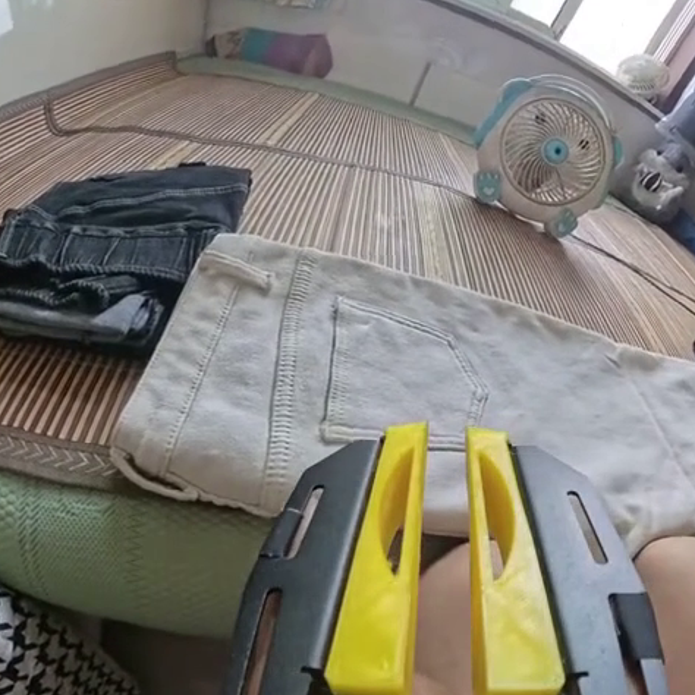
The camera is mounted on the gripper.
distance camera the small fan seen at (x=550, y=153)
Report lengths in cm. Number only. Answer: 80.6
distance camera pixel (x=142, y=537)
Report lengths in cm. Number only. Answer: 27.0
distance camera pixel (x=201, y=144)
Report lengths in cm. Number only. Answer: 80.9
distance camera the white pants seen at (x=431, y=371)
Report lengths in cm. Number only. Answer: 40.2
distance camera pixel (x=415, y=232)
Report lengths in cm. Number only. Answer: 65.7
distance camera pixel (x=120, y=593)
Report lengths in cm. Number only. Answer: 26.1
